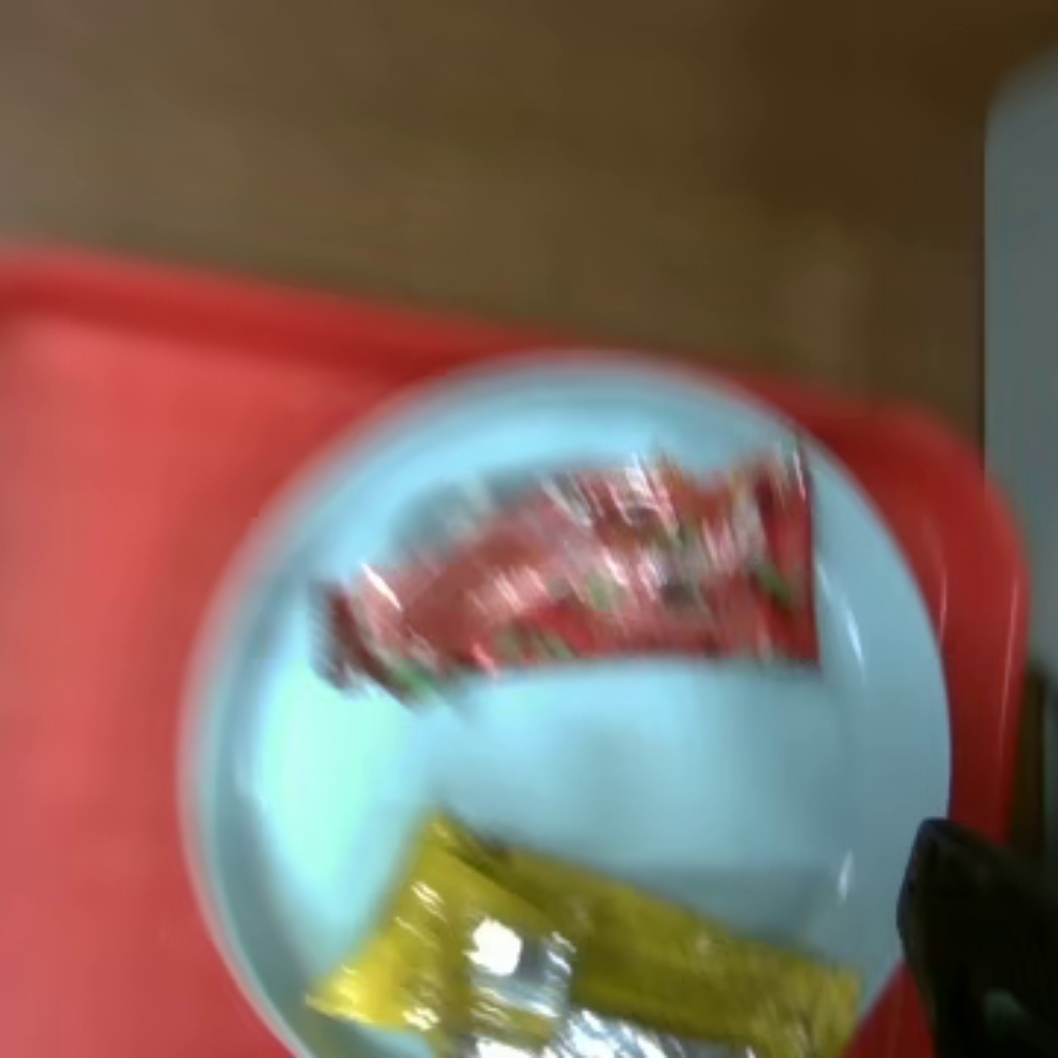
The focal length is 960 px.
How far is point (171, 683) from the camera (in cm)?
23.0
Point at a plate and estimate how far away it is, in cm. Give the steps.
Location: (730, 780)
Opposite edges: (182, 745), (937, 650)
Apparent span = √((937 − 182)² + (745 − 650)²) = 761 px
Physical span ≈ 19.1 cm
Distance = focal length × physical span / apparent span = 960 × 19.1 / 761 = 24.1 cm
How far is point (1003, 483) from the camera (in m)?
0.270
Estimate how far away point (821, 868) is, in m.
0.252
